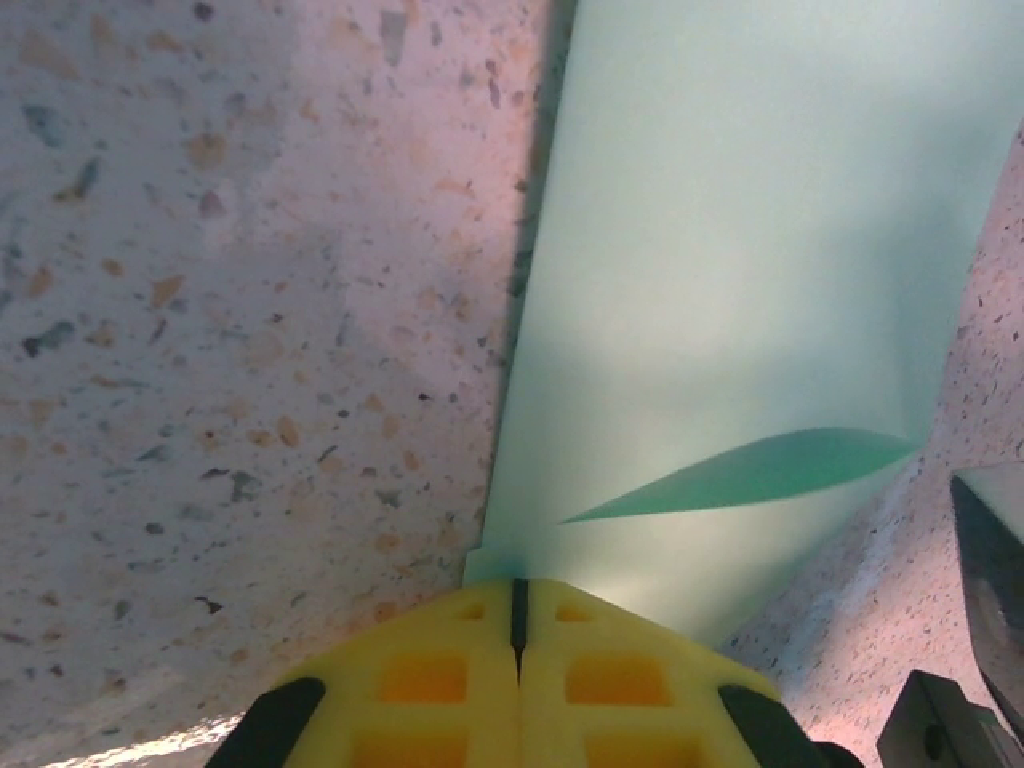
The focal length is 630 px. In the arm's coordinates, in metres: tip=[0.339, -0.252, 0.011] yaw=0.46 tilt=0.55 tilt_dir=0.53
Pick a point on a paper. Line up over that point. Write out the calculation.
Paper: at (752, 288)
Spot straight below the gripper: (513, 603)
Gap right in the image ~ 0.041 m
Gap up in the image ~ 0.043 m
Image right, in the arm's axes = (cos(yaw), sin(yaw)) = (cos(0.46), sin(0.46)) = (0.896, 0.444)
Image up, in the arm's axes = (-sin(yaw), cos(yaw)) = (-0.444, 0.896)
Move = gap right * image right + gap up * image up = 0.041 * (0.896, 0.444) + 0.043 * (-0.444, 0.896) = (0.018, 0.057) m
Target = tip + move = (0.339, -0.252) + (0.018, 0.057) = (0.357, -0.195) m
Distance to move = sqrt(0.018**2 + 0.057**2) = 0.060 m
Already lined up (within 0.02 m)? 0.060 >= 0.02, so no
